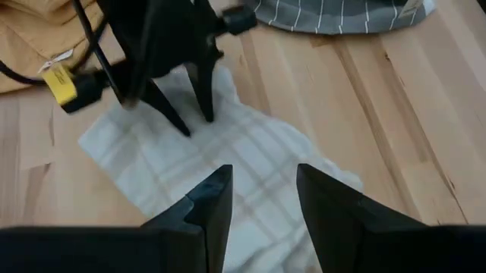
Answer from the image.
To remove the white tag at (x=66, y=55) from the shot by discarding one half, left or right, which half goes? left
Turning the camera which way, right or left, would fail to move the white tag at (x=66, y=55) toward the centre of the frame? right
